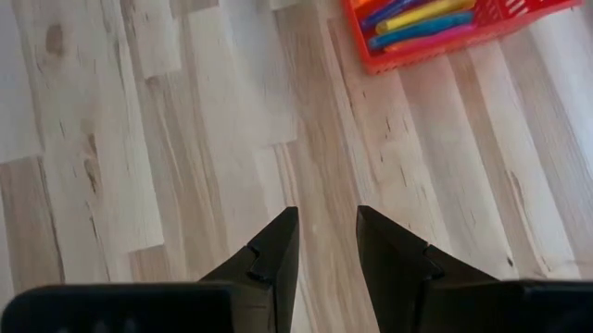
sensor-to-point at column 249, row 85 distance ... 25.9 centimetres
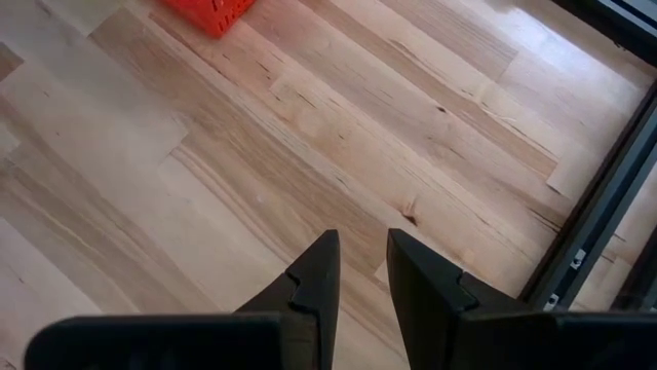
sensor-to-point at column 391, row 136 distance ... 25.4 centimetres
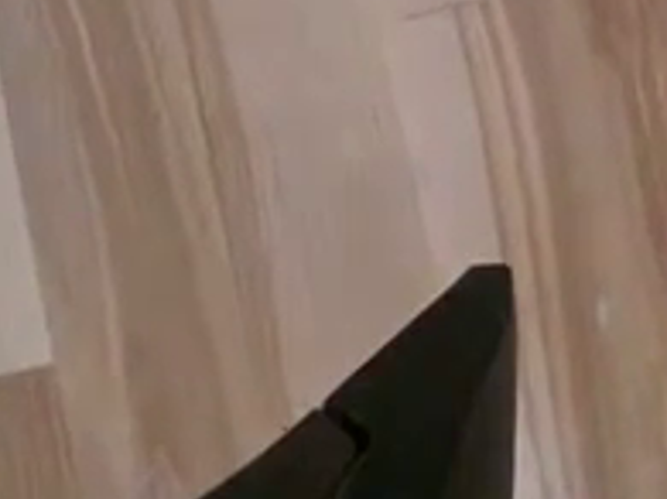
sensor-to-point at column 46, row 275 distance ... 26.9 centimetres
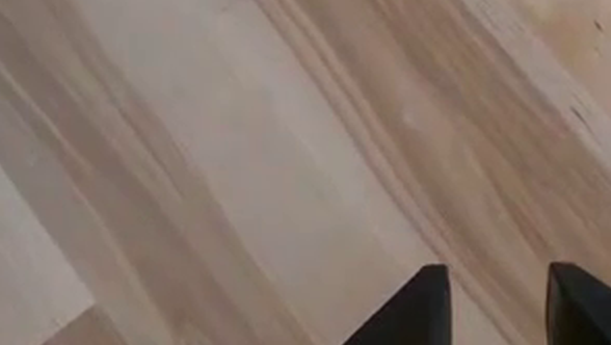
sensor-to-point at column 316, row 181 distance ... 23.9 centimetres
